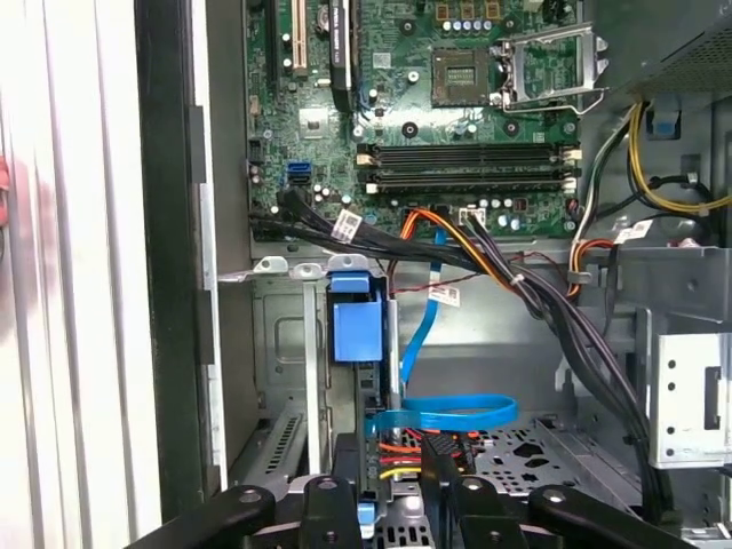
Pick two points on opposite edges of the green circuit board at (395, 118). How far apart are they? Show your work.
Actual size ≈ 24.5 cm
Opposite edges: (247, 118), (577, 118)
Apparent size = 577 - 247 = 330 px
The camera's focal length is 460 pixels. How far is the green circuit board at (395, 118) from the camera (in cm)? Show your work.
Depth = focal length * actual size / apparent size = 460 * 24.5 / 330 = 34.2 cm
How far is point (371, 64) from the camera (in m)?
0.34
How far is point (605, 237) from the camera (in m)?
0.35
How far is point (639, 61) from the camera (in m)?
0.27
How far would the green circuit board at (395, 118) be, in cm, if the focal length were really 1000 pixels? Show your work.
Depth = focal length * actual size / apparent size = 1000 * 24.5 / 330 = 74.2 cm
